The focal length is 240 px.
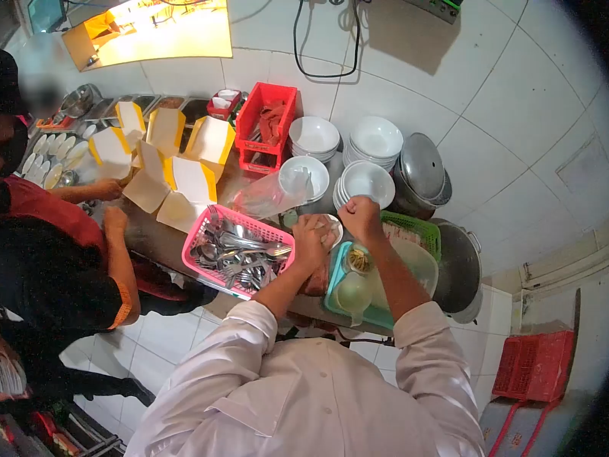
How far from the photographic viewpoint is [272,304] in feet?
1.462

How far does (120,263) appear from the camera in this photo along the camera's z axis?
44.7 centimetres

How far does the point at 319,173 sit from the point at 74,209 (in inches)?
28.80

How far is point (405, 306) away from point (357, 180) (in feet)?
1.370

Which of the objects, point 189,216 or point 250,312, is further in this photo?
point 189,216

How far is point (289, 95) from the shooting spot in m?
0.659

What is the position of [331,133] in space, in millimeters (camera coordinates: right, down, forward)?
(100, -330, 768)

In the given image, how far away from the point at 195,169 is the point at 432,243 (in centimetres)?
79.4

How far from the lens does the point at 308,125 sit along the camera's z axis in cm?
77.2

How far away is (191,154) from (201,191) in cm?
20.2

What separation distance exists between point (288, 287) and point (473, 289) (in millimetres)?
866

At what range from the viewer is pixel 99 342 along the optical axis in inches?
40.59

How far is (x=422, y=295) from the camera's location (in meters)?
0.371

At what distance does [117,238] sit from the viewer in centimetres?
48.2

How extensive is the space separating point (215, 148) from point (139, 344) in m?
1.398

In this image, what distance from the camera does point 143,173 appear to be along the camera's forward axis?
26.40 inches

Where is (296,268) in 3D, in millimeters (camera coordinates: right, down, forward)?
(-17, 88, 518)

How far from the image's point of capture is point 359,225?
465 mm

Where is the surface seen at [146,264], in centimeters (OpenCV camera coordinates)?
(-58.5, 13.5, 72.8)
